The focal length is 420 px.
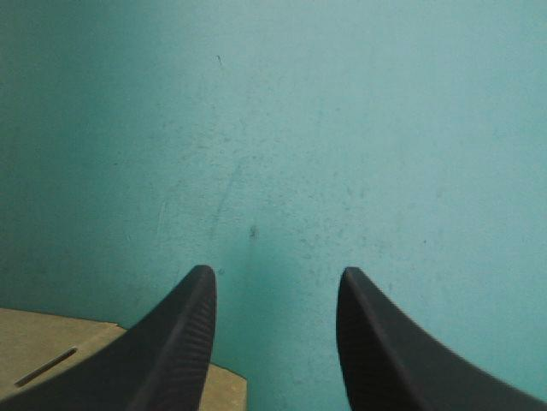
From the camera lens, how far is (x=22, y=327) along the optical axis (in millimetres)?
282

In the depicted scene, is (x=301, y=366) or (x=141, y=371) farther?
(x=301, y=366)

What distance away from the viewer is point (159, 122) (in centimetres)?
33.7

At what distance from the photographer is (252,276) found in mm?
321

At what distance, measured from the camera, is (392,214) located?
1.097 feet

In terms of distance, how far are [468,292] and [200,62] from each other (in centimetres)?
27.9

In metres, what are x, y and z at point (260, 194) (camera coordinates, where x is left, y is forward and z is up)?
(0.010, 0.331, -0.007)

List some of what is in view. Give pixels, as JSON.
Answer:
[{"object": "box", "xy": [51, 350]}]

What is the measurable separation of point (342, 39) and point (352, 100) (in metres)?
0.05

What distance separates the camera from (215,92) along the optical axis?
13.52 inches

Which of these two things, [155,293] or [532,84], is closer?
[155,293]

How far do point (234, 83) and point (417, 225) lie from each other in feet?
0.61

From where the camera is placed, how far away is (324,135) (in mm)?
342

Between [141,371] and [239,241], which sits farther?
[239,241]

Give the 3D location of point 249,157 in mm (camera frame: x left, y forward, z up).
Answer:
(18, 336, 23)

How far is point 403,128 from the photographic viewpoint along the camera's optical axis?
34.7 centimetres

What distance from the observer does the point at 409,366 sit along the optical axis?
73mm

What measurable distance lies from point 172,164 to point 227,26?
0.411 feet
